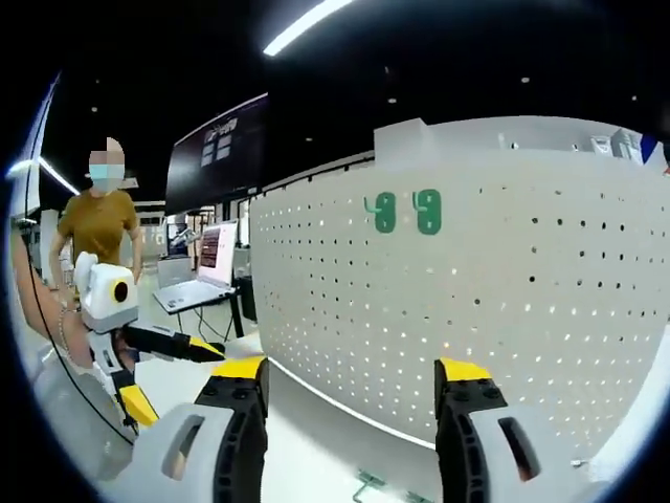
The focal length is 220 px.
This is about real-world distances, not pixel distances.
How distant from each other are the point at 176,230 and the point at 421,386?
18.237ft

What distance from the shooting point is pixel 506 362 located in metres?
0.16

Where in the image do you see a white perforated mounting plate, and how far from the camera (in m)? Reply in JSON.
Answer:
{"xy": [503, 303], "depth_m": 0.164}

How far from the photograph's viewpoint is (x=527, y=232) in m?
0.14

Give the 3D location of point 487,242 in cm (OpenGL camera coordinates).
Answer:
(12.6, 1.3, -17.1)

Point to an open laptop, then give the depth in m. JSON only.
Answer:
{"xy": [199, 277], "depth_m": 0.815}

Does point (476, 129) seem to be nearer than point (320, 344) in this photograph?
No

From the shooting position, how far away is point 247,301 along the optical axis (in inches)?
102.47

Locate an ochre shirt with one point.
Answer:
(96, 225)

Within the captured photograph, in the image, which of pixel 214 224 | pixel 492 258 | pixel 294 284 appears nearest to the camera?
pixel 492 258

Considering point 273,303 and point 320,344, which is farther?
point 273,303

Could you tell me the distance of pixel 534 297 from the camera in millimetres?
142

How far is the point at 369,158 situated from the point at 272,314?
3.40 metres

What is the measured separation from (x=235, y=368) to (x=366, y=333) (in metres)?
0.21

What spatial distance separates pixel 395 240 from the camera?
0.23 metres

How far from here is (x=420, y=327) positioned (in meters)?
0.22

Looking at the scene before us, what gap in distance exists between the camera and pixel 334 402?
0.33 metres

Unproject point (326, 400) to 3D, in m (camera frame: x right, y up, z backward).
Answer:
(-0.039, -0.262, -0.340)

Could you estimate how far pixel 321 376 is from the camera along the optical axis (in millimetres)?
344

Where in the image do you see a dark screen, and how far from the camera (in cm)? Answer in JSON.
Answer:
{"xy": [224, 147], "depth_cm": 60.5}

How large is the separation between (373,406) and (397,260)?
22.3 cm
